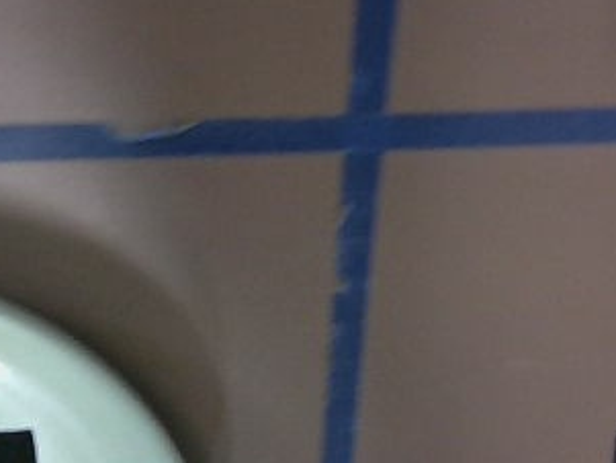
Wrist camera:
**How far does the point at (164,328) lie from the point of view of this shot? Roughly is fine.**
10 in

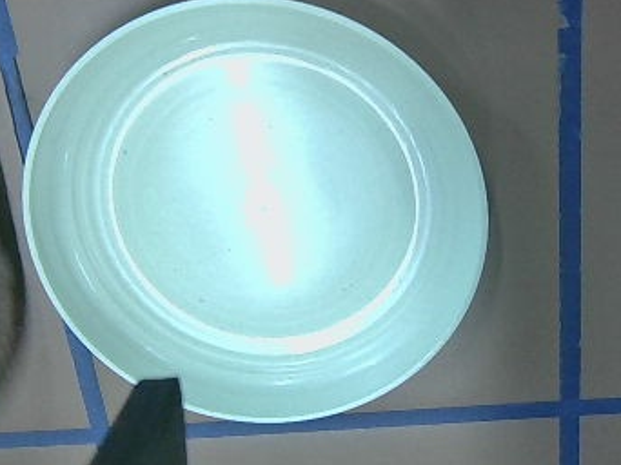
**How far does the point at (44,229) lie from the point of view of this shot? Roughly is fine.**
15 in

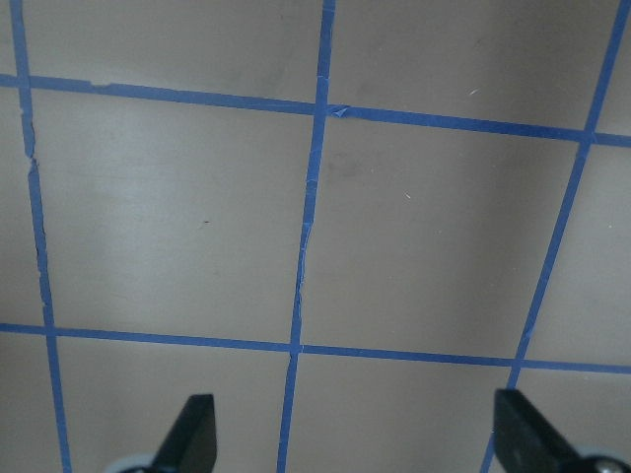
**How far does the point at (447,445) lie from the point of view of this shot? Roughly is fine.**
21 in

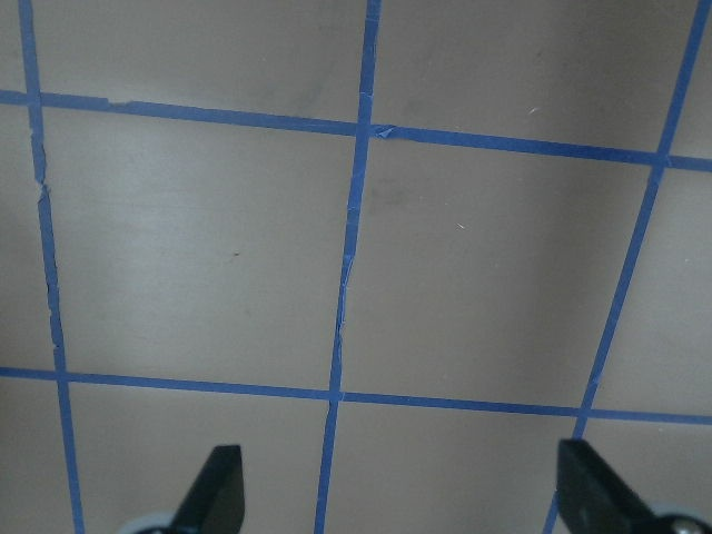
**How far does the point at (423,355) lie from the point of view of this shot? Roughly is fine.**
18 in

